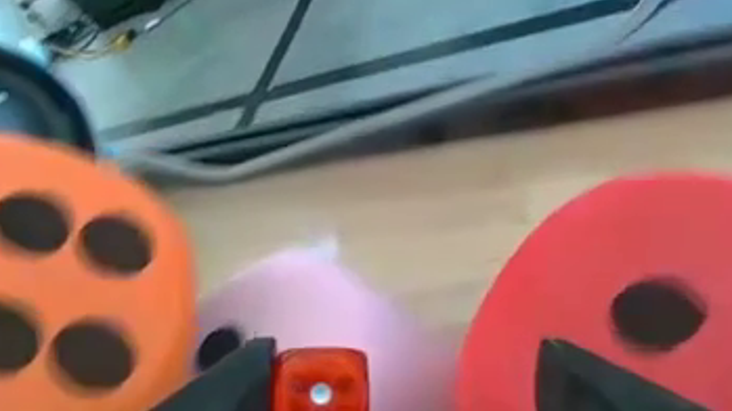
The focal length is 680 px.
Q1. Could the fingertips reach the tiny red cube @ 319,399 by traveling at most 2 inches in a straight line? Answer in JSON.
A1. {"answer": true}

Q2. If the robot picked up the tiny red cube @ 319,399, which horizontal direction would it need to carry it to reach the red die? Answer in JSON.
A2. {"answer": "right"}

